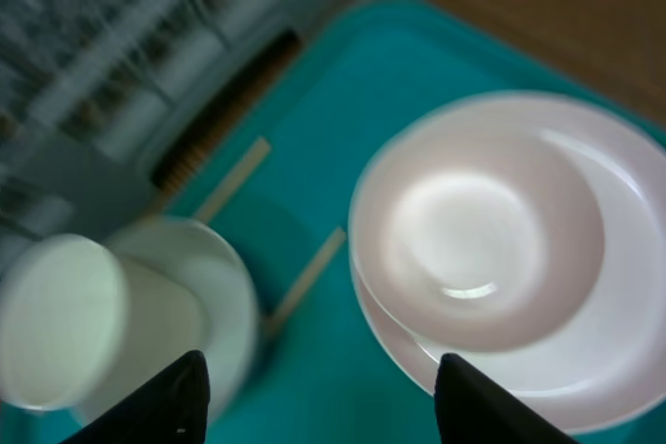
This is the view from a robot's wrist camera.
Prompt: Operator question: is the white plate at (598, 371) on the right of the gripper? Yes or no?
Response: yes

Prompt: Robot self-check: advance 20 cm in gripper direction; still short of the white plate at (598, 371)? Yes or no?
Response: no

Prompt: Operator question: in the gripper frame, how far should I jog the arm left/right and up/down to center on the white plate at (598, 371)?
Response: right: 14.5 cm / down: 8.6 cm

